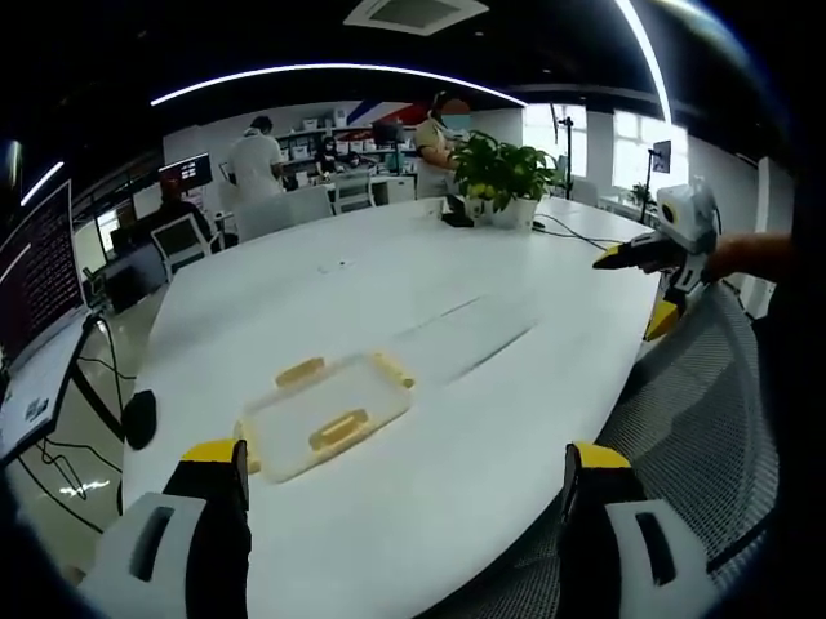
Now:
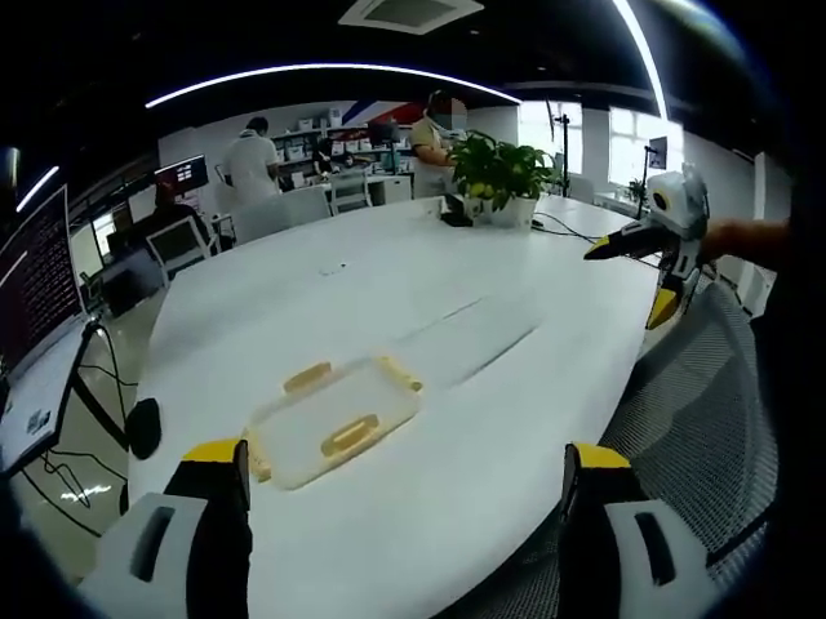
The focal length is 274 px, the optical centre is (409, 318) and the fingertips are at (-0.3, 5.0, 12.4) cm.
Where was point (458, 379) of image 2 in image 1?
[455, 375]
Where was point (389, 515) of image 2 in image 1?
[376, 510]
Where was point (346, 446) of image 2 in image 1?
[334, 441]
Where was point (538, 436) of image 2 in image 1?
[536, 436]
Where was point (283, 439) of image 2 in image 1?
[273, 433]
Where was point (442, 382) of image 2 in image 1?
[438, 378]
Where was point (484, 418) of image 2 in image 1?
[478, 416]
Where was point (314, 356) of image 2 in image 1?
[307, 352]
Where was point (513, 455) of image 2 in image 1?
[507, 454]
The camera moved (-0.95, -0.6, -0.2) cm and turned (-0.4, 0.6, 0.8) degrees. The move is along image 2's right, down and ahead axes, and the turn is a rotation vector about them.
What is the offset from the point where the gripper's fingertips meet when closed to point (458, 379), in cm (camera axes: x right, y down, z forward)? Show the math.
Same point in image 1: (455, 375)
Lens distortion: small
Without the rotation = (455, 375) rotated by (0.4, -0.6, -0.8) degrees = (453, 372)
Shift in y = 372 - 379 = -7 px, too small to triangulate
Estimated depth ≈ 30.4 cm
Right of the camera ≈ 5.7 cm
Down from the camera ≈ 7.0 cm
From the fingertips = (right, down, depth) - fingertips = (5.7, 7.0, 30.4) - (-0.3, 5.0, 12.4) = (6.0, 2.0, 18.0) cm
Is that point where the fingertips would close? no
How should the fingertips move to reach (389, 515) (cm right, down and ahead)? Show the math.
Same point in image 1: (376, 510)
Lens distortion: too large to triangulate
Estimated depth ≈ 17.9 cm
Right of the camera ≈ -1.6 cm
Down from the camera ≈ 15.9 cm
From the fingertips = (right, down, depth) - fingertips = (-1.6, 15.9, 17.9) - (-0.3, 5.0, 12.4) = (-1.3, 10.9, 5.5) cm
Is that point where the fingertips would close? no
